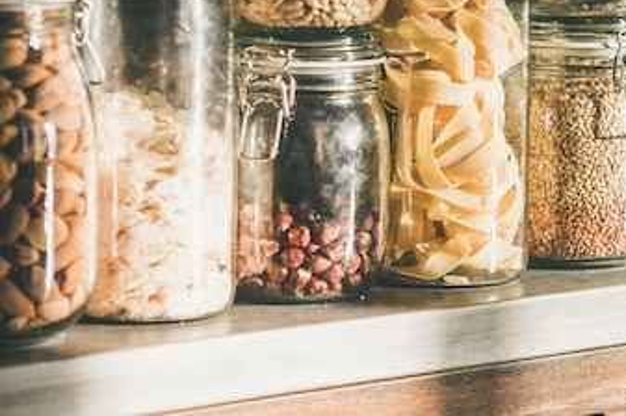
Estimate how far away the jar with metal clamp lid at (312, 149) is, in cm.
177.4
